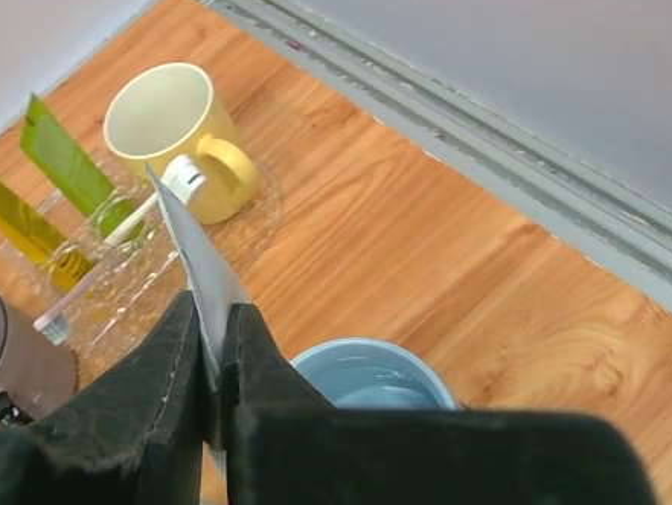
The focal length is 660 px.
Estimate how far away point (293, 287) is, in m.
0.450
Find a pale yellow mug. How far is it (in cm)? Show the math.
Location: (168, 121)
Endpoints: (129, 82), (246, 200)
Size in pixels = sqrt((246 - 129)^2 + (200 - 82)^2) = 166 px
Real size ≈ 11.6 cm
Depth = focal length * real size / size in pixels = 660 * 11.6 / 166 = 46.1 cm
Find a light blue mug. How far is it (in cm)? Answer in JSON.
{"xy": [366, 373], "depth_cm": 29.7}
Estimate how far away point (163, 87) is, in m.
0.458
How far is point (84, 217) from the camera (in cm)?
47.3
